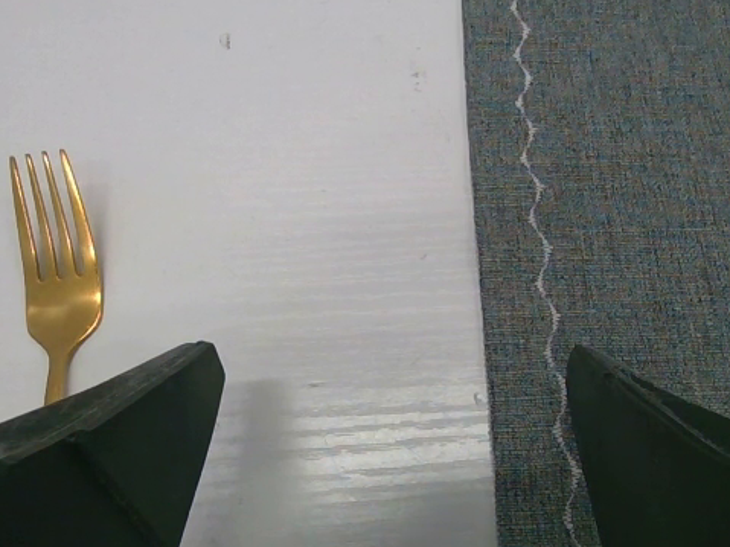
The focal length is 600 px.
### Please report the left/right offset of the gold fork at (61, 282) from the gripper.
Left: 10.6cm.

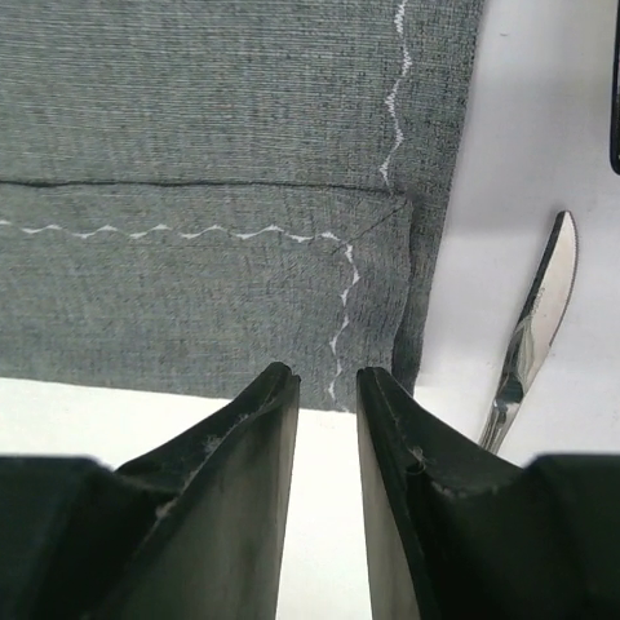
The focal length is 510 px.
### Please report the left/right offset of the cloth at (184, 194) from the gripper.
Left: 5.1cm.

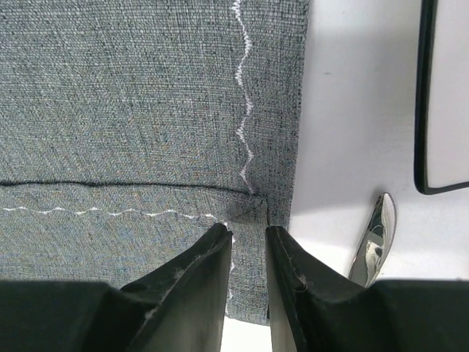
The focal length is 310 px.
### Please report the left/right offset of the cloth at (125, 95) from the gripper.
Left: 4.7cm.

